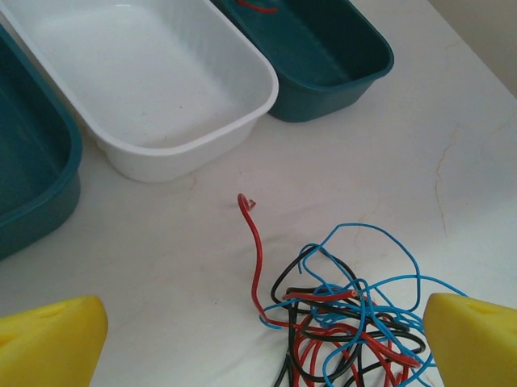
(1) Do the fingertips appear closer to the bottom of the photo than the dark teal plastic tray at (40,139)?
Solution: yes
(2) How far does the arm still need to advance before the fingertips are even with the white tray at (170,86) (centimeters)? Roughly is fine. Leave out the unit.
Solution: 27
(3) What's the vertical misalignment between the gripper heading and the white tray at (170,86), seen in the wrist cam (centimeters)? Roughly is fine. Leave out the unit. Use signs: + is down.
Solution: -3
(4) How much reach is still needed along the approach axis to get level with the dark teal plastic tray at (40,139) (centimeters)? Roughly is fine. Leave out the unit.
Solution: 18
